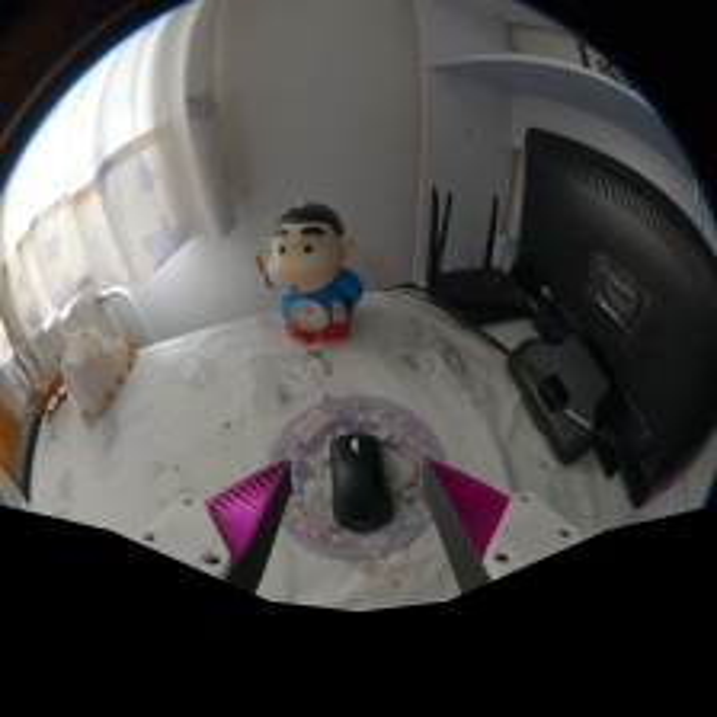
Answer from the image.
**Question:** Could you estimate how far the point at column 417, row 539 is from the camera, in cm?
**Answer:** It's about 26.6 cm away.

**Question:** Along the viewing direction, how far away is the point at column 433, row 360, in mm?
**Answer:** Looks like 447 mm.

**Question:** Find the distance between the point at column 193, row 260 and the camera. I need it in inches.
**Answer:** 24.1 in from the camera.

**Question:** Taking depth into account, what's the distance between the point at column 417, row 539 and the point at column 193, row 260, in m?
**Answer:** It's about 0.767 m.

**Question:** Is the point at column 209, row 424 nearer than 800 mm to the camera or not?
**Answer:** Yes.

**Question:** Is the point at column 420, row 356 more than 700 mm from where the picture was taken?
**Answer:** No.

